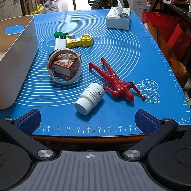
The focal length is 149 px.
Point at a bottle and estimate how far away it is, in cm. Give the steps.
Position in the image: (89, 97)
Endpoints: (78, 111), (100, 85)
Span in the image = √((100 − 78)² + (111 − 85)²) = 34 px
True span ≈ 6.8 cm
Distance from the camera = focal length × true span / span in the image = 149 × 6.8 / 34 = 29.8 cm
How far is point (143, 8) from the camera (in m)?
1.46
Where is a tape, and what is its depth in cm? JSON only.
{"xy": [64, 80], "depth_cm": 36.9}
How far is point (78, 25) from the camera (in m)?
0.60
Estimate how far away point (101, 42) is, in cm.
48.9
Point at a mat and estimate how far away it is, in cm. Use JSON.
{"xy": [160, 60], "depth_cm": 40.7}
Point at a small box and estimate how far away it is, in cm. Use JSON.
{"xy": [65, 66], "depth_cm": 35.0}
